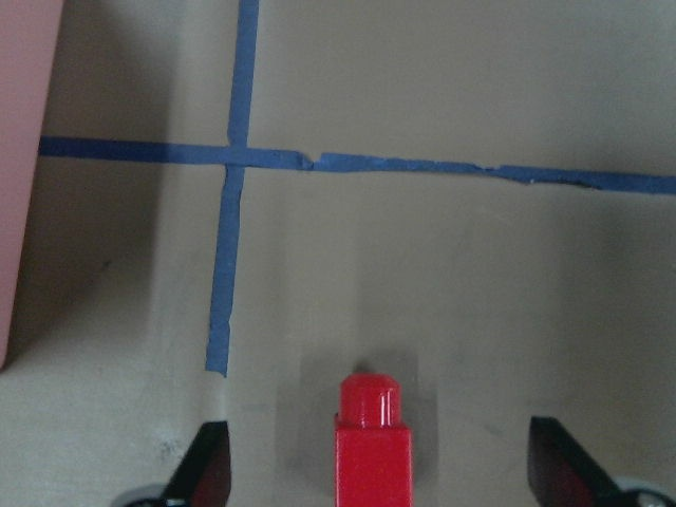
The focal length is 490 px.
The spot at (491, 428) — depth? Approximately 9.1 inches.
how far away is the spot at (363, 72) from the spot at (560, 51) Approximately 4.1 inches.
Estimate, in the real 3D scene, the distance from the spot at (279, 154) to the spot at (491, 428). Approximately 6.5 inches.
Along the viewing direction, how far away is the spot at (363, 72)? Approximately 9.8 inches.
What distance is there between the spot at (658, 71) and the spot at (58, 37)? Approximately 12.2 inches.
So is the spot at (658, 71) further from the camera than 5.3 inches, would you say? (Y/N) Y.
